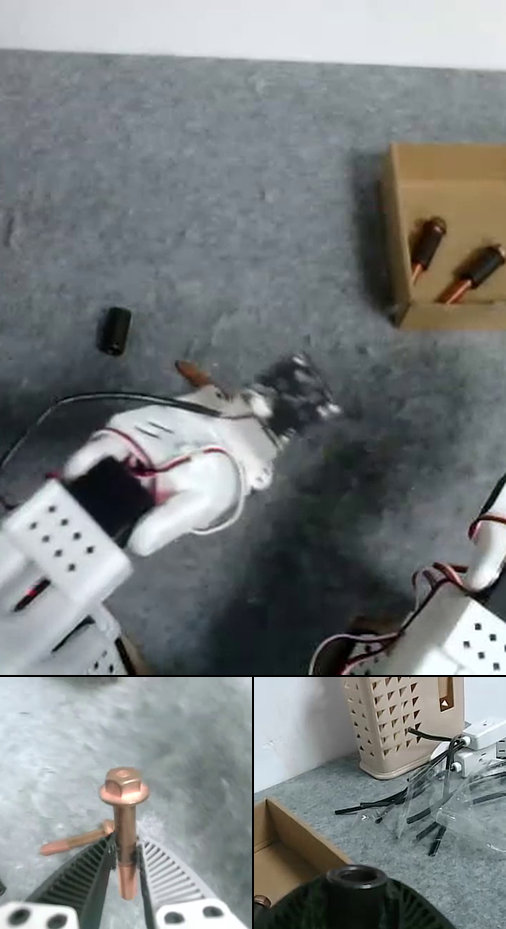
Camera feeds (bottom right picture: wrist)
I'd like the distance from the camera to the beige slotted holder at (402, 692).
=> 0.421 meters
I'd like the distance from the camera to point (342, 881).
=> 0.113 meters
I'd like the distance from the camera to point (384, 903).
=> 0.115 meters
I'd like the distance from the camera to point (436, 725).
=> 0.465 meters
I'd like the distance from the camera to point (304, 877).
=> 0.319 meters
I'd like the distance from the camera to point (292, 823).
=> 0.319 meters
